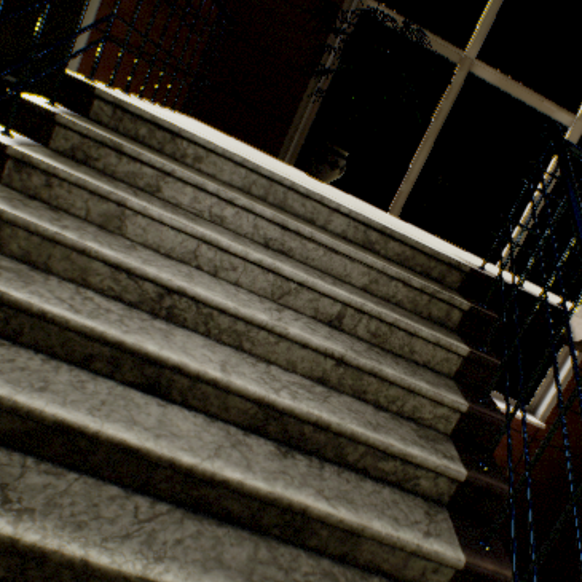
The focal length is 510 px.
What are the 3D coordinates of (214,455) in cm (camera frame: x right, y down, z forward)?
(-24, 56, 179)

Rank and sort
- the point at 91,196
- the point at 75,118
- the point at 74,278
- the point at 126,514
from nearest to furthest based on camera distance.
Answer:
the point at 126,514
the point at 74,278
the point at 91,196
the point at 75,118

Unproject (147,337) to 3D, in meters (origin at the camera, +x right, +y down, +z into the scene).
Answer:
(-0.51, 0.17, 2.01)

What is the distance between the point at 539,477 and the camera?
585 cm

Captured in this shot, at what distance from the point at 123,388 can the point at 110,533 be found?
54 centimetres

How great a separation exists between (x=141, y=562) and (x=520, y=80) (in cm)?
536

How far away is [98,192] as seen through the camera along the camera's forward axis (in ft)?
7.85

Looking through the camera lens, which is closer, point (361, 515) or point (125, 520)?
point (125, 520)

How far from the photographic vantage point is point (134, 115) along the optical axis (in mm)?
2903

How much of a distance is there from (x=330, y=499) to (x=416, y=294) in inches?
51.1

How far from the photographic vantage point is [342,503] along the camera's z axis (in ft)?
5.87

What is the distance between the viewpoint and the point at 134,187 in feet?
8.80

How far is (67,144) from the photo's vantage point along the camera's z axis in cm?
268

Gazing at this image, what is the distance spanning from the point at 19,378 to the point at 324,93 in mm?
4261

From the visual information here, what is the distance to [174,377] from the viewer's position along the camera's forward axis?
198 cm

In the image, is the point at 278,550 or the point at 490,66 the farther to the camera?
the point at 490,66

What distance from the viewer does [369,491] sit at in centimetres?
192

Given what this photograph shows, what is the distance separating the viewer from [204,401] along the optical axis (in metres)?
1.99

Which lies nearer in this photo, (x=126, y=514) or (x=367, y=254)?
(x=126, y=514)

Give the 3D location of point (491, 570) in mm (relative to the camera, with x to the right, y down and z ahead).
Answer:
(728, 1009, 1736)

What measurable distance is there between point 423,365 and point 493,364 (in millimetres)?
356

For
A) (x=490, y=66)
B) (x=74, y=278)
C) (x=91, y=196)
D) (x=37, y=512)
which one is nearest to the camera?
(x=37, y=512)

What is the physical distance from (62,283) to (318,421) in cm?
114
